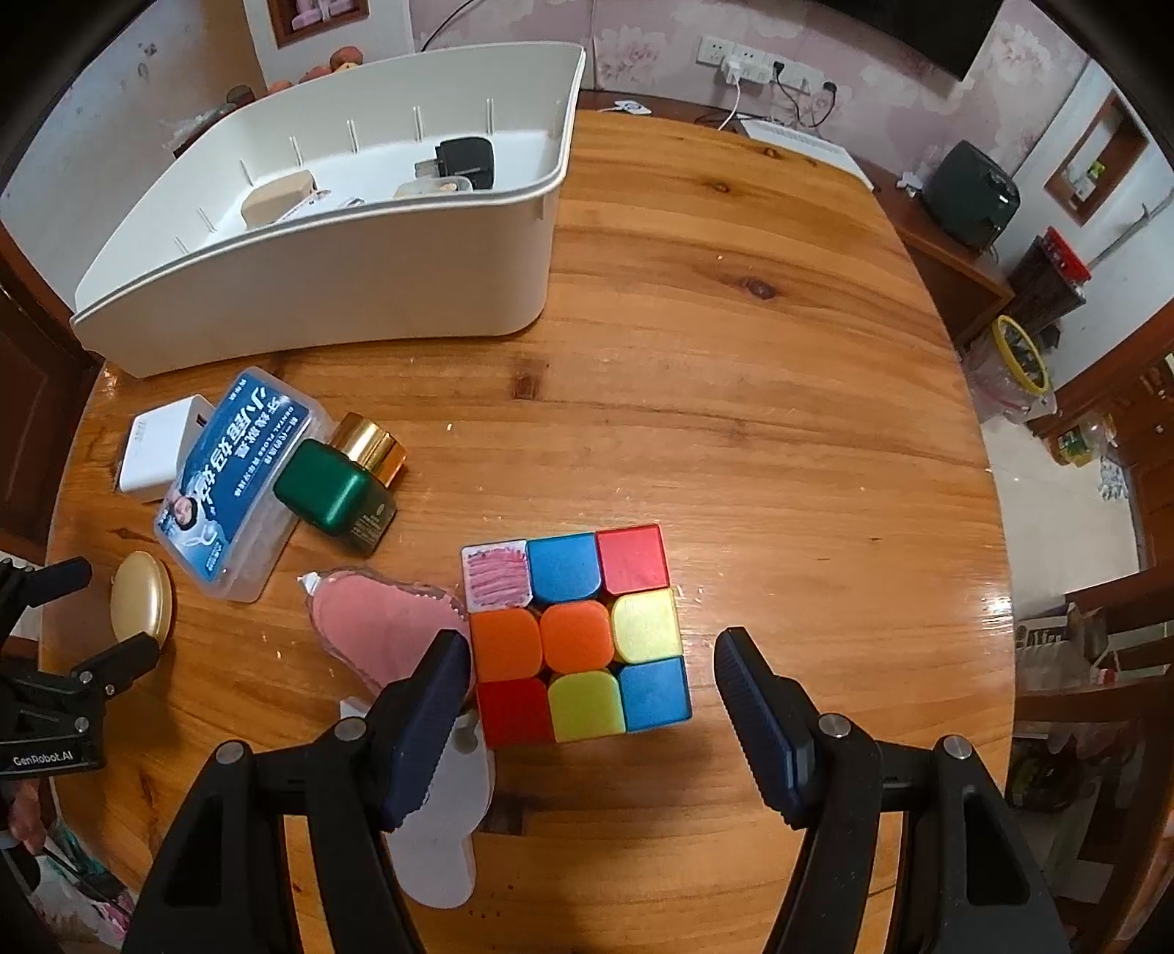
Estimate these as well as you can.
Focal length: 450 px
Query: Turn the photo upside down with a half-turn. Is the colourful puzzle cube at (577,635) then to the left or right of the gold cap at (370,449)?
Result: Left
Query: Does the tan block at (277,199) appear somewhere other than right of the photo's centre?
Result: Yes
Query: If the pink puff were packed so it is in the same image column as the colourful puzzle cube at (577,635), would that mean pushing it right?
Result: Yes
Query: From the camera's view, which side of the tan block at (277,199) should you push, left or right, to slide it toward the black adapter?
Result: Left
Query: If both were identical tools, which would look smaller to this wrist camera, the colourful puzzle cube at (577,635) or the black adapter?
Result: The black adapter
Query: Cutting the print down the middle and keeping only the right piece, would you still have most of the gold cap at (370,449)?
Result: No
